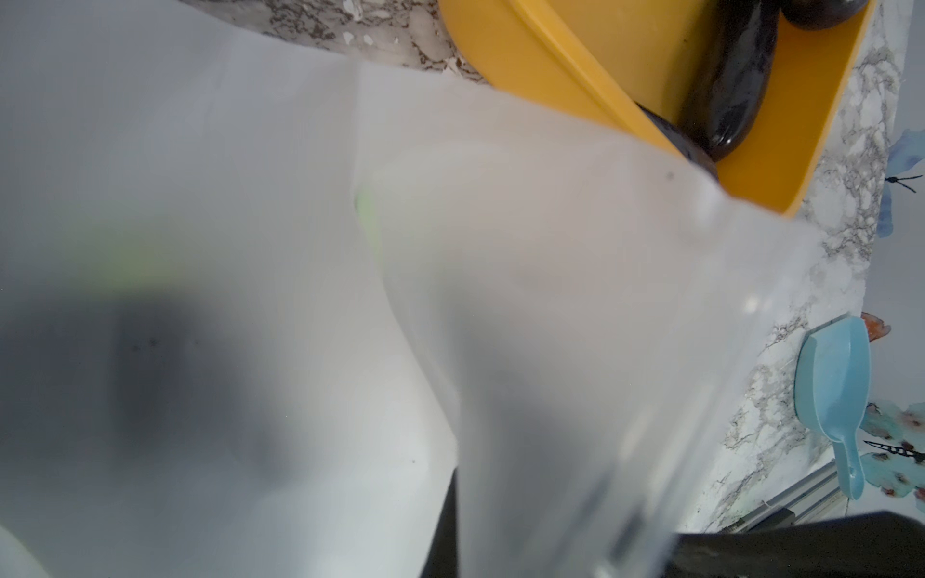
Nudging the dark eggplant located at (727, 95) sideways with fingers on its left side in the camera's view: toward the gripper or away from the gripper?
Away from the gripper.
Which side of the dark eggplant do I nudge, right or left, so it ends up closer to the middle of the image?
Right.
